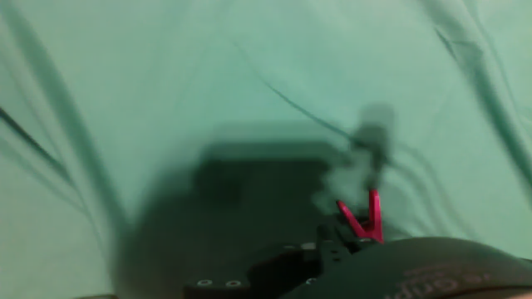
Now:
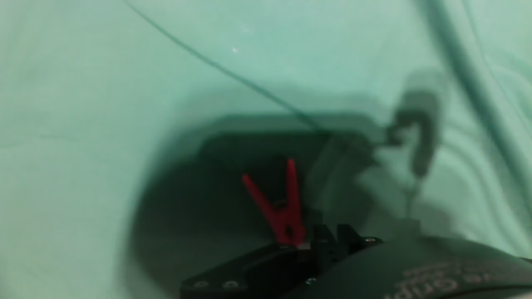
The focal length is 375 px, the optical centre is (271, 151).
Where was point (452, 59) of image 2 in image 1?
[492, 115]
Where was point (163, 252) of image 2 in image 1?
hidden
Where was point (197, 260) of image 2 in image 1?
hidden
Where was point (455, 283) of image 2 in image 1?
on the gripper
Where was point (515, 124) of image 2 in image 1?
out of view
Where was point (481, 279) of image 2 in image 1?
on the gripper
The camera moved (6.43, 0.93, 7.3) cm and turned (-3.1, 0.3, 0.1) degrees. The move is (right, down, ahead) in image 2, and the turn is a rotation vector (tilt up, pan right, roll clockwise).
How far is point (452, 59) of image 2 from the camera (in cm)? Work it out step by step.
Match in image 1: (492, 115)
Lens distortion: small
Without the rotation = (492, 115) rotated by (3.1, -0.3, -0.1) degrees = (491, 94)
Disparity in x = 491 − 452 = 39 px
Pixels from centre = 491 − 271 = 220 px
Depth = (focal length × move right − pixels from centre × move ahead) ÷ disparity = (375 × 6.43 − 220 × 7.3) ÷ 39 = (2411.25 − 1606) ÷ 39 = 805.25 ÷ 39 = 20.6 cm
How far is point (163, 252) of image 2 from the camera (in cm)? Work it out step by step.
Match in image 1: hidden, so can't triangulate
Depth ≈ 22.0 cm
